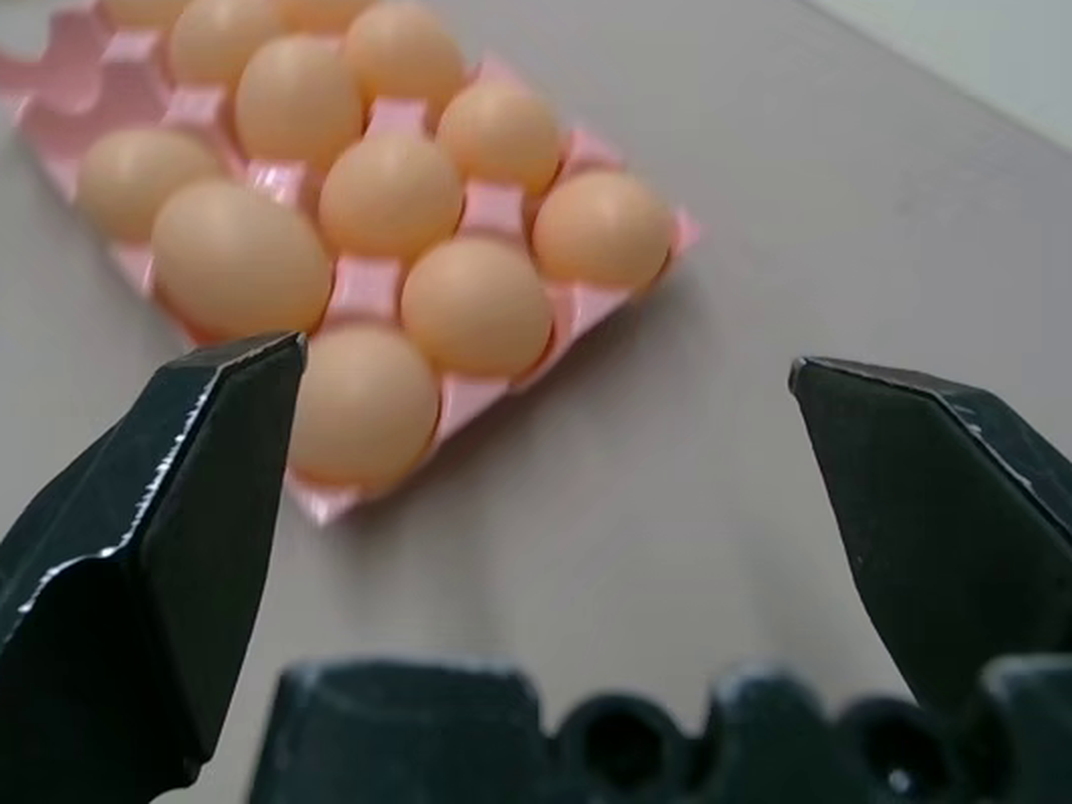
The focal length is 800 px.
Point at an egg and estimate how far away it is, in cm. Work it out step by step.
Position in the image: (238, 260)
Edge pixels: (153, 266), (322, 249)
Size in pixels = sqrt((322 - 153)^2 + (266 - 249)^2) = 170 px
True size: about 4.4 cm
Distance = focal length * true size / size in pixels = 800 * 4.4 / 170 = 20.7 cm
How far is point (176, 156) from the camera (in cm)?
22.5
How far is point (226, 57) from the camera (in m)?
0.255
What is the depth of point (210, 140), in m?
0.248
